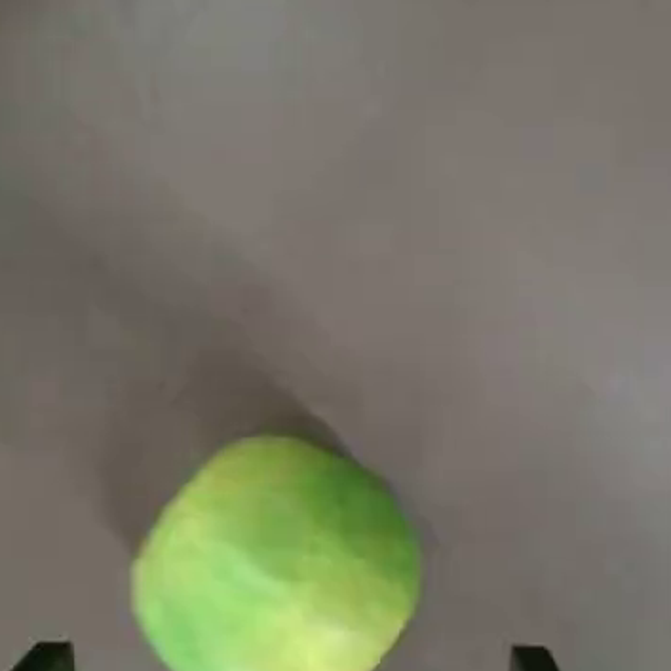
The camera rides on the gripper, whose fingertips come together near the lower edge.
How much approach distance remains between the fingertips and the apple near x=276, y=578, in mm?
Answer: About 34 mm.
